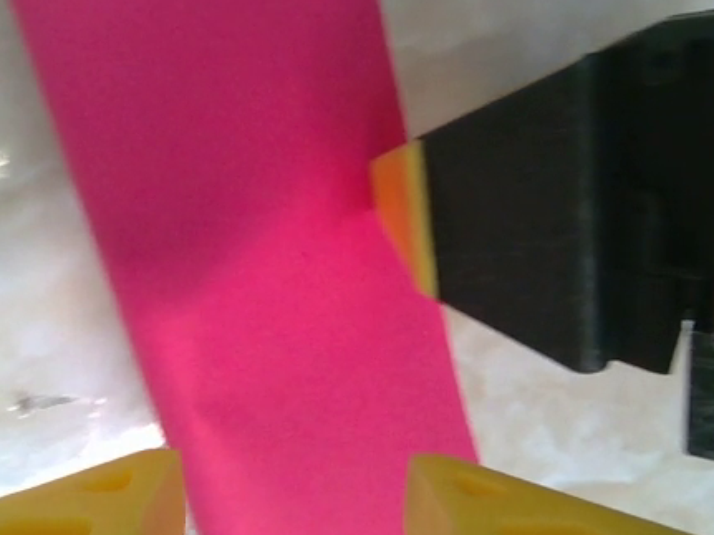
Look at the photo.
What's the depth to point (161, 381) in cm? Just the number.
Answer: 16.1
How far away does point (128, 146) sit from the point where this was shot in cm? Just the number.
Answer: 14.4
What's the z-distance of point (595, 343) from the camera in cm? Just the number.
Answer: 11.2
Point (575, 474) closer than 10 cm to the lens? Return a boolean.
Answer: false
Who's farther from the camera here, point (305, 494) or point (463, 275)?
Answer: point (305, 494)
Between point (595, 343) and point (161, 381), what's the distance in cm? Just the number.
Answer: 10.2
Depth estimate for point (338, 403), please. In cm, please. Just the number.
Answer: 18.4
